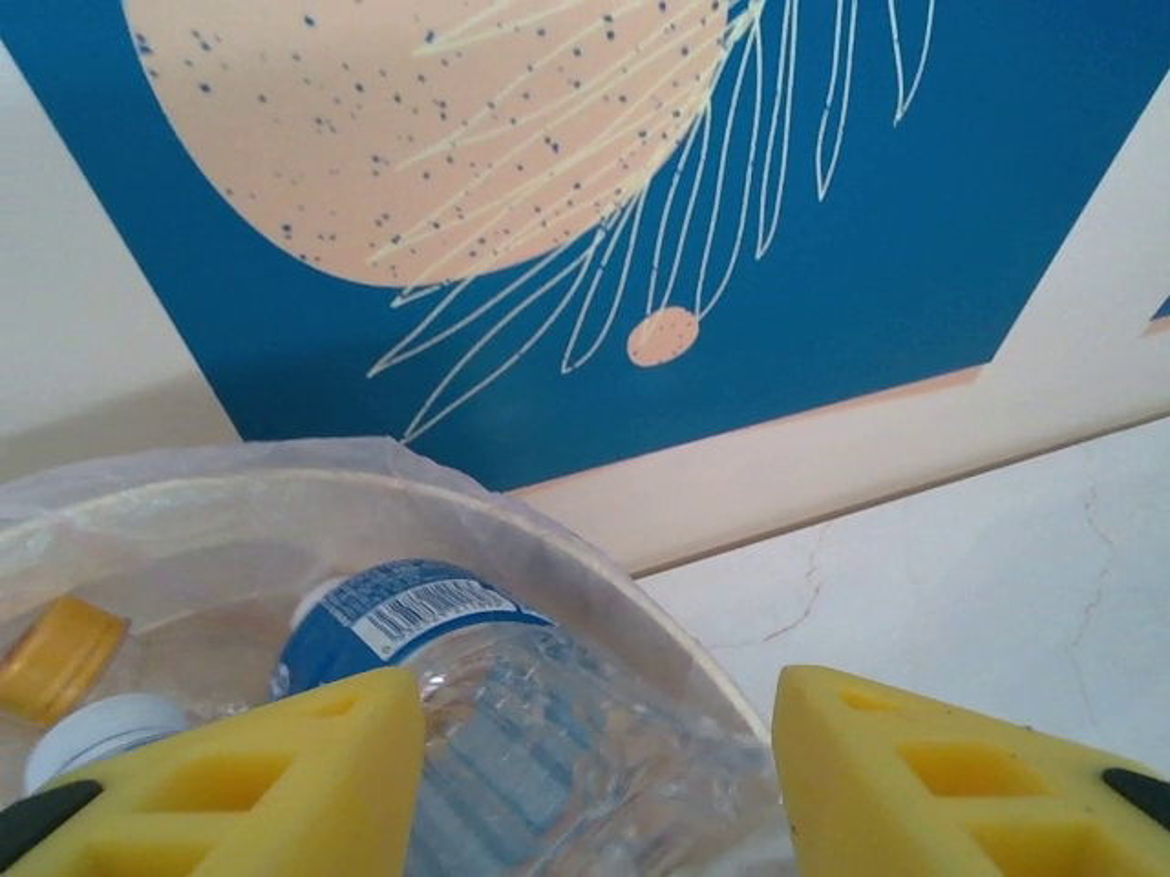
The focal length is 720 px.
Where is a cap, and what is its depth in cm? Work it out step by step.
Pixel: (70, 644)
Edge pixels: (26, 634), (92, 686)
Apparent size = √((92 - 26)² + (686 - 634)²) = 84 px
True size ≈ 2.0 cm
Depth = focal length × true size / apparent size = 720 × 2.0 / 84 = 17.1 cm
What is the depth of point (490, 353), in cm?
30.9
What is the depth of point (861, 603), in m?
0.480
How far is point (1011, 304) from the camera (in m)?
0.405
